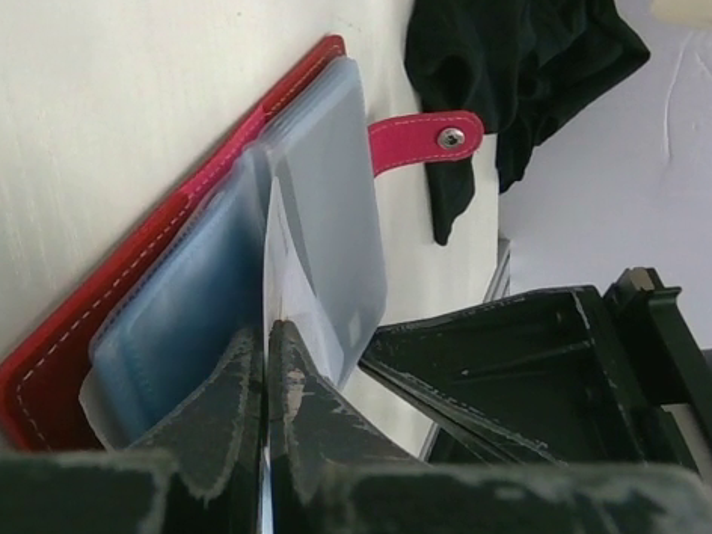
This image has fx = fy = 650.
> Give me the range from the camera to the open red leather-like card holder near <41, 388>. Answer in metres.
Its depth is about 0.101 m.
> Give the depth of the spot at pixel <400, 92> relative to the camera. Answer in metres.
About 0.290 m from the camera.
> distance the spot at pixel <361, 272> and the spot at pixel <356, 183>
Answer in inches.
It comes to 1.2 in.
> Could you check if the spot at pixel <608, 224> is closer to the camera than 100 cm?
yep
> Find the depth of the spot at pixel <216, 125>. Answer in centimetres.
It's 15.0 cm away.
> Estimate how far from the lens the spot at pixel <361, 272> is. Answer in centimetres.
Its depth is about 21.9 cm.
